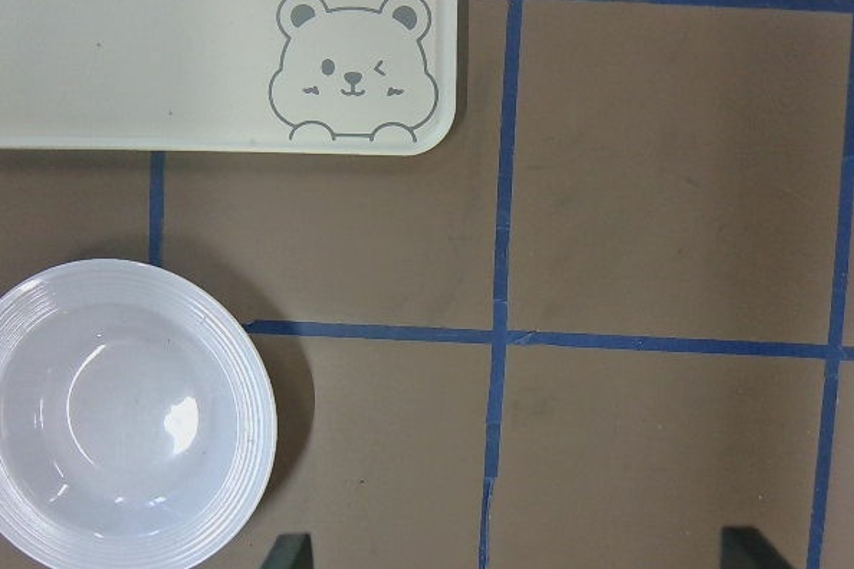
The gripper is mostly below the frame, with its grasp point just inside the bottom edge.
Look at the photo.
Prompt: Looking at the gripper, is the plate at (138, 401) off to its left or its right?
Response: left

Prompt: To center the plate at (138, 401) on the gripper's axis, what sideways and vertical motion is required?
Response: 246 mm left, 41 mm down

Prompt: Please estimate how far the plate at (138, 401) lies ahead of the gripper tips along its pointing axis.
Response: 314 mm

